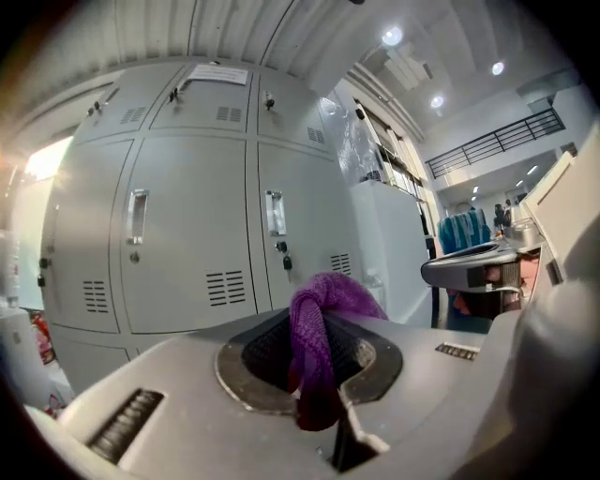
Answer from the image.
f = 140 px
1. If you measured from the camera, would the spot at x=419, y=317 or the purple cloth @ x=310, y=336 be closer?
purple cloth @ x=310, y=336
2. Report the depth value at the spot at x=305, y=111. In cm, please. Round it.
42
3. How far from the camera would you say the spot at x=195, y=187 is, in cm? Round it.
23
4. How far away from the viewer does the spot at x=238, y=304 sit, in cm? Round it.
24
5. Which sits in front relative to the camera, the spot at x=365, y=233 or the spot at x=182, y=207?
spot at x=182, y=207
6. Work out how far the spot at x=202, y=142 is from the camera's viewpoint. In cm, please. Round it.
24
7. Estimate the real-world distance between the spot at x=202, y=142 and the purple cloth @ x=310, y=336. In cm, please. Round it.
40
8. Give the 3D distance separating the spot at x=182, y=207 and the spot at x=365, y=233. In cm, please. Round it.
48
